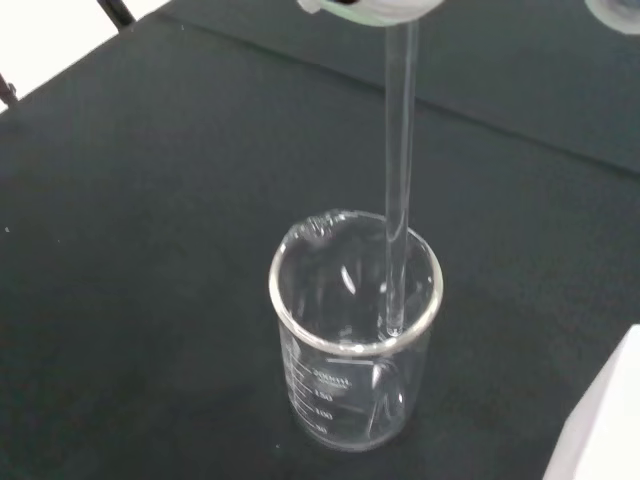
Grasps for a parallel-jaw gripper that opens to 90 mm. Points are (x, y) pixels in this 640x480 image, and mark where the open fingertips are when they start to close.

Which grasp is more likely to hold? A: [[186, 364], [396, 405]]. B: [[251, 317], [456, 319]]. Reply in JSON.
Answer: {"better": "B", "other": "slips"}

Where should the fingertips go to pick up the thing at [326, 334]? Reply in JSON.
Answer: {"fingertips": [[250, 307], [459, 319]]}

